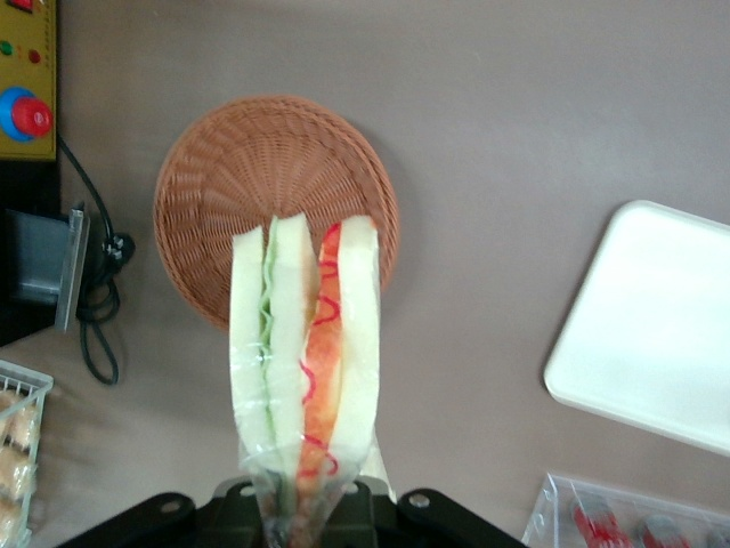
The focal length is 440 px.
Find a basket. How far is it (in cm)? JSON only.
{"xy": [217, 182], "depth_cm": 54.2}
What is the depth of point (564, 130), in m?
0.504
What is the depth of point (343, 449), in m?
0.123
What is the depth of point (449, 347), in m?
0.579
